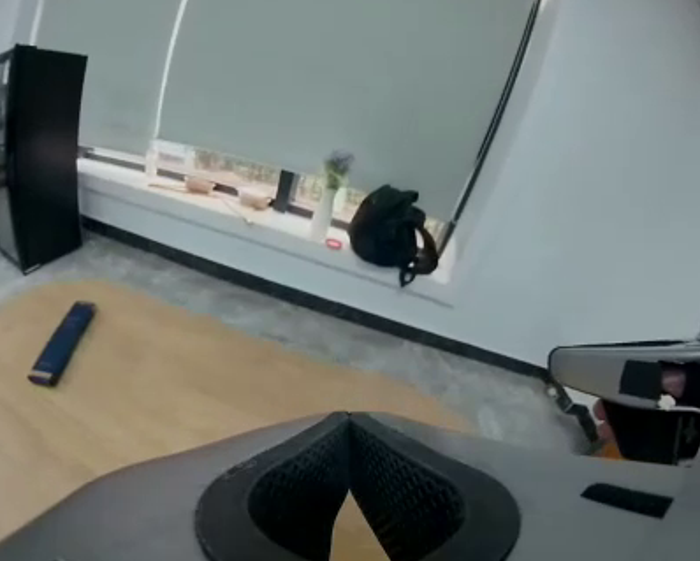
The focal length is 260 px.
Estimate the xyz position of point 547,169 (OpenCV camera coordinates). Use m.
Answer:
(0.848, -0.475, 0.947)

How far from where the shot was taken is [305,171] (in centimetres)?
126.3

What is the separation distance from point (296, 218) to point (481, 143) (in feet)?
3.285

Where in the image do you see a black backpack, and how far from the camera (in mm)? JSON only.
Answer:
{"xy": [391, 225], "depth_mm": 1067}

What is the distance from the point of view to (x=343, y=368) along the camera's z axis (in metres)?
0.481

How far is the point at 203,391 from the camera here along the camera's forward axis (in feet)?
1.131

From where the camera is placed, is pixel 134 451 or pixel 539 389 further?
pixel 539 389

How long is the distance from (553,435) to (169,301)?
196.8 centimetres

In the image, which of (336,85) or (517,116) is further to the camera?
(336,85)

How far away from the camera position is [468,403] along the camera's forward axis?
3.612 ft

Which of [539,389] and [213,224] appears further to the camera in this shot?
[539,389]

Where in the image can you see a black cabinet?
(37, 152)

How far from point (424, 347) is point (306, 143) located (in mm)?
1212

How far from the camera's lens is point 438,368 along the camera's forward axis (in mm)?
1269

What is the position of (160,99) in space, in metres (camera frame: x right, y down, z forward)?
(-1.042, -1.016, 1.115)

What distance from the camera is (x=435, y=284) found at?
1226 millimetres

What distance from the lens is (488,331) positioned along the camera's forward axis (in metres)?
1.318

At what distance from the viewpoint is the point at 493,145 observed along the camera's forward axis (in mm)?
1109

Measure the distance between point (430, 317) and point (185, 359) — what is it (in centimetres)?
115.2
